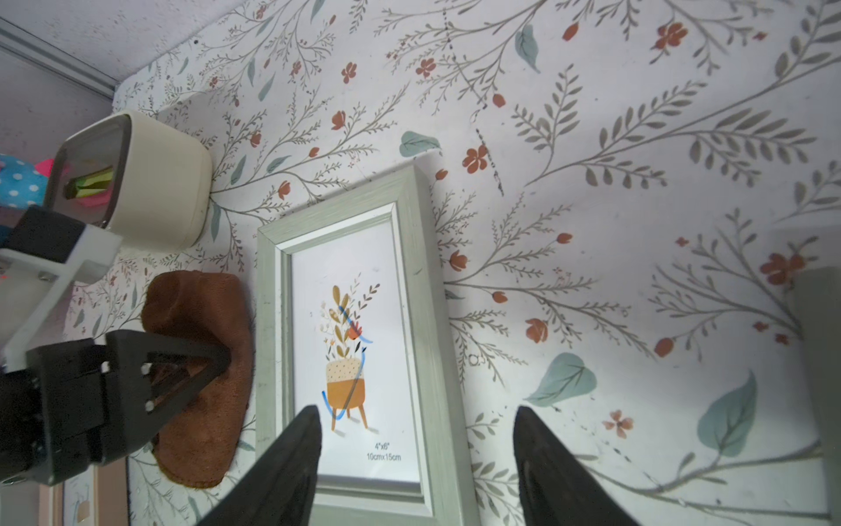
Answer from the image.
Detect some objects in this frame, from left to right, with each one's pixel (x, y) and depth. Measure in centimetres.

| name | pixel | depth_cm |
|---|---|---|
| white plastic container | [156, 198] | 26.5 |
| green picture frame | [401, 197] | 19.8 |

